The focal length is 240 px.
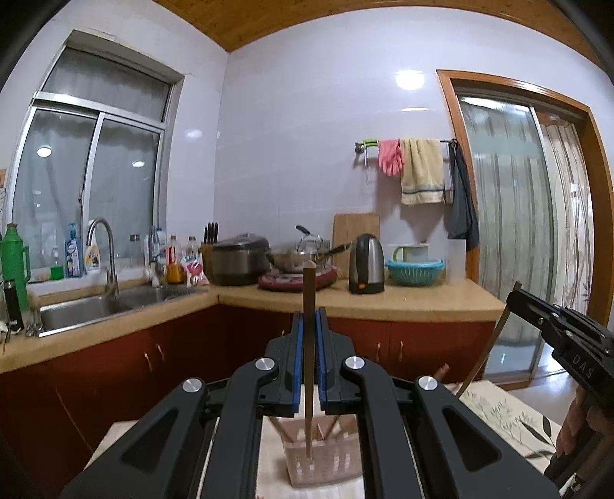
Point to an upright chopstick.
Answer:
[308, 292]

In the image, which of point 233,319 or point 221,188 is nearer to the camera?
point 233,319

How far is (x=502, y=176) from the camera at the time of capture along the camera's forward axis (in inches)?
43.48

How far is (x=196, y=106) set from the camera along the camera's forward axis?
1.38 metres

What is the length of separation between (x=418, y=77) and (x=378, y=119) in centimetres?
45.4

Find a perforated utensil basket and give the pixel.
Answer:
(326, 466)

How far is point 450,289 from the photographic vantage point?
33.81 inches

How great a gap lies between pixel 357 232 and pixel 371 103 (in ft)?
2.68

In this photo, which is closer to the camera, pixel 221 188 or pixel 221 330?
pixel 221 330

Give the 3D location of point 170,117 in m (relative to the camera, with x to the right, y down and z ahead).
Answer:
(-0.989, -1.007, 1.246)

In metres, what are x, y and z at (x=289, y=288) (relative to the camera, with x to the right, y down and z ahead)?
(-0.080, 0.123, 0.958)

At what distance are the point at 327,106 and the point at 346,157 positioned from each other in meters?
0.40

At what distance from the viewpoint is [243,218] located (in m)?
1.57

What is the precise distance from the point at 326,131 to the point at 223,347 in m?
1.34

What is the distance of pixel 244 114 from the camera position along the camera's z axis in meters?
1.52

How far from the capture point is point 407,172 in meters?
1.07

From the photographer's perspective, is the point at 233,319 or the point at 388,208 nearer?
the point at 233,319

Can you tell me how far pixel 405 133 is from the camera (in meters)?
1.12

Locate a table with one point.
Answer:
(510, 417)

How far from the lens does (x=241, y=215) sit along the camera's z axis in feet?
5.17
